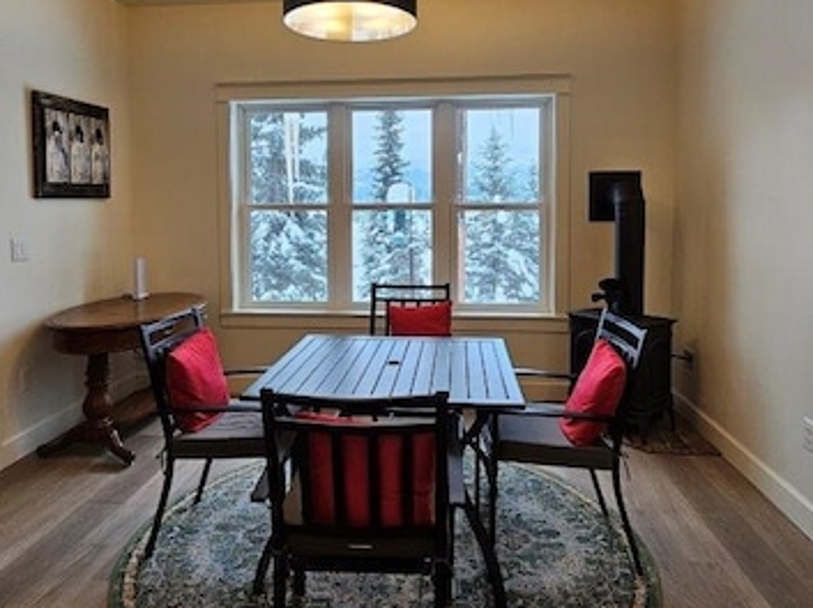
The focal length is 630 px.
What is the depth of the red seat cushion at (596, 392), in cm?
223.3
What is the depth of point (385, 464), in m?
1.631
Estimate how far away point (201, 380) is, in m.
2.414
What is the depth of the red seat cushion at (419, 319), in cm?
337.9
